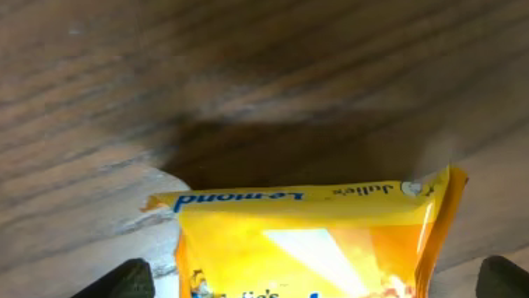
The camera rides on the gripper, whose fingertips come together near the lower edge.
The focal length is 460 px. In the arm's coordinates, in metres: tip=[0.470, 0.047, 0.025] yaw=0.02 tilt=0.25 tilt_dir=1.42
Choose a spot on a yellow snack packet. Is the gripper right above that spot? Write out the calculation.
Yellow snack packet: pixel (307, 283)
Spot straight below the gripper: (307, 273)
Error right in the picture ≈ 0.000 m
Error up in the picture ≈ -0.002 m
Picture right, in the arm's axes = (cos(yaw), sin(yaw)) = (cos(0.02), sin(0.02)) = (1.000, 0.020)
Picture up, in the arm's axes = (-sin(yaw), cos(yaw)) = (-0.020, 1.000)
Move = error right × picture right + error up × picture up = 0.000 × (1.000, 0.020) + (-0.002) × (-0.020, 1.000) = (0.000, -0.002) m
New position = tip + move = (0.470, 0.047) + (0.000, -0.002) = (0.470, 0.045) m
Distance to move = √(0.000² + (-0.002)²) = 0.002 m
Lined up (within 0.02 m)? 0.002 < 0.02, so yes
